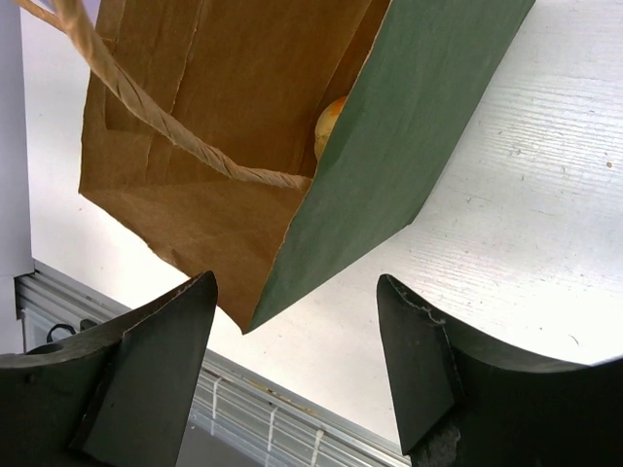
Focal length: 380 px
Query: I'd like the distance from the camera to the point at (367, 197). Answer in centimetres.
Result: 18.5cm
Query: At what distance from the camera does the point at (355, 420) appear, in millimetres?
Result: 454mm
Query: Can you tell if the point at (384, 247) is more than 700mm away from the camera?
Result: no
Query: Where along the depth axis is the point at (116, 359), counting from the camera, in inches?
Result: 2.9in
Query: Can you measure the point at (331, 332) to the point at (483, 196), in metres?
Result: 0.224m
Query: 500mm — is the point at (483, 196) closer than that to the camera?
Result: yes
